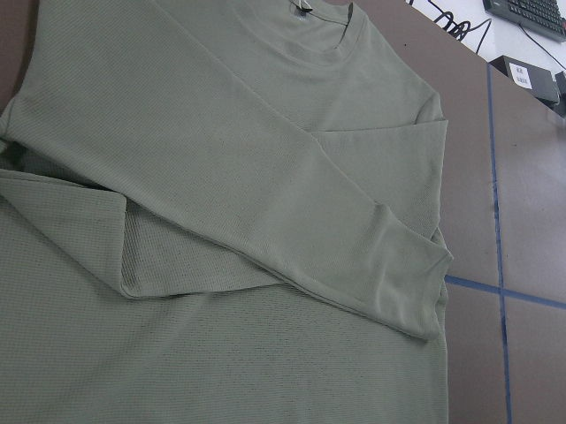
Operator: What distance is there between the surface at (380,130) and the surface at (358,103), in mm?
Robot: Around 44mm.
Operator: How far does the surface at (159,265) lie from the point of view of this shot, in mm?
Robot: Around 324mm.
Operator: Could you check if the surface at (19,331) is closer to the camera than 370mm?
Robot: Yep.
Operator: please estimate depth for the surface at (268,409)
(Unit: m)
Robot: Around 0.36m.
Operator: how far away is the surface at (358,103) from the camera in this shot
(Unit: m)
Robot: Around 0.50m.
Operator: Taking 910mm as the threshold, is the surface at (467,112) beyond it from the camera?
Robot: Nope.
